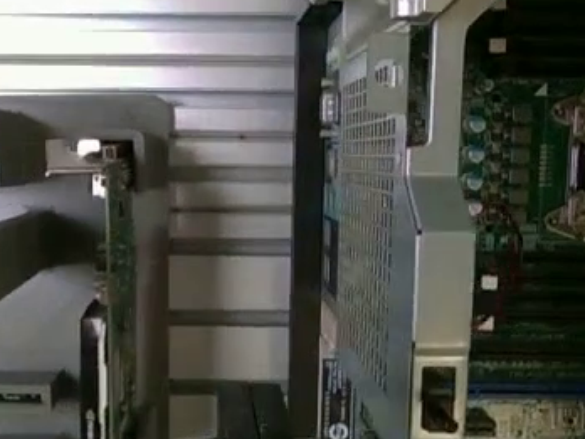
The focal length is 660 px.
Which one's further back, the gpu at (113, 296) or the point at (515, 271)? point at (515, 271)
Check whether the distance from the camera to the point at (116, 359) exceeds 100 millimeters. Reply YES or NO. YES
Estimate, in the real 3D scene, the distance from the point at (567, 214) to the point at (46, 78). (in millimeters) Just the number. 280
